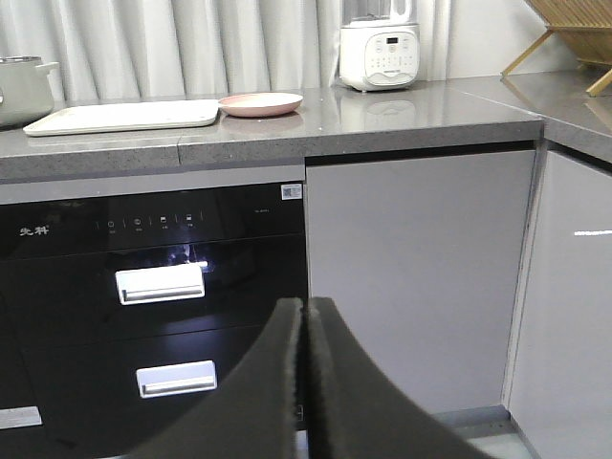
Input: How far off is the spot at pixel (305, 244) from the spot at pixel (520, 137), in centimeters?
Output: About 46.6 centimetres.
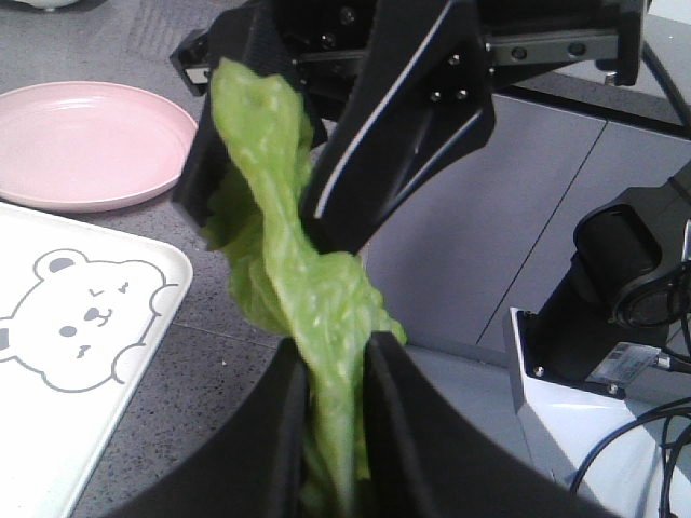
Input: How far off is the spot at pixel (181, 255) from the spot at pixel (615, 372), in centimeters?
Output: About 38.3 centimetres.
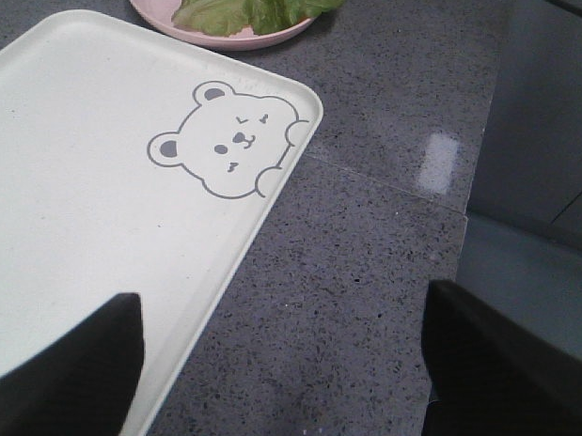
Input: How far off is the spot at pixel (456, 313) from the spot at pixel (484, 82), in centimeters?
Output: About 39.0 centimetres.
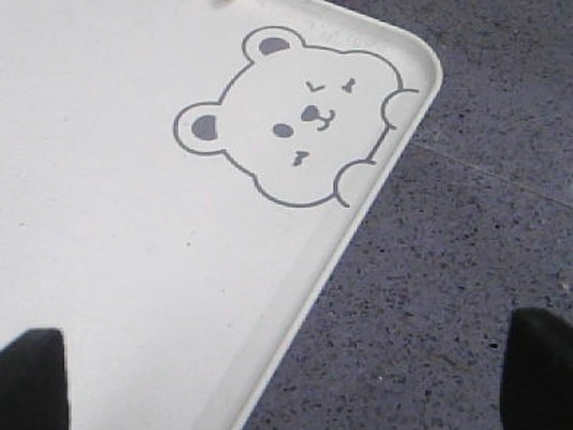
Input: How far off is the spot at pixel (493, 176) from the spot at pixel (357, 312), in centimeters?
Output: About 10.3 centimetres.
